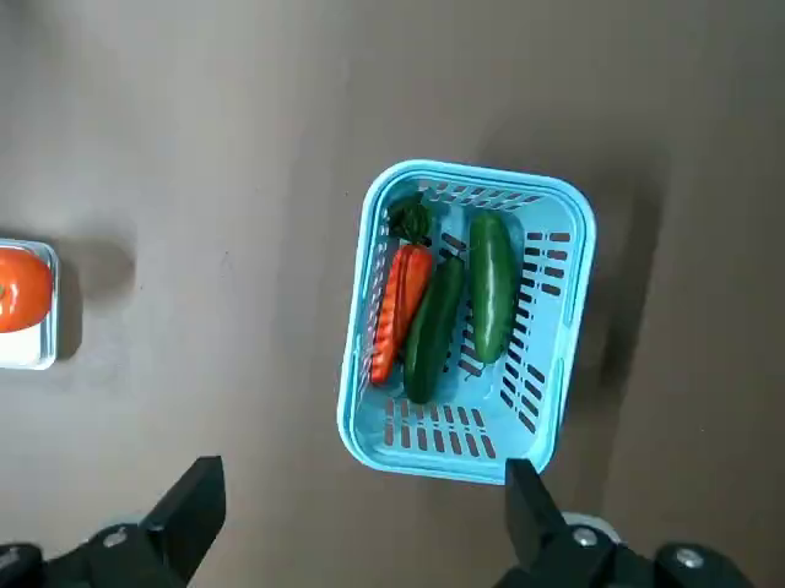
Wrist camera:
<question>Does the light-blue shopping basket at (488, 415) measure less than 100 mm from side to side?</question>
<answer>no</answer>
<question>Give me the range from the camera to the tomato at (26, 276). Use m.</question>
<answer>0.470 m</answer>
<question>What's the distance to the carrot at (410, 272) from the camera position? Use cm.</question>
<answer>51.2 cm</answer>
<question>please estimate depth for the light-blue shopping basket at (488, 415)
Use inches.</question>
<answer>21.2 in</answer>
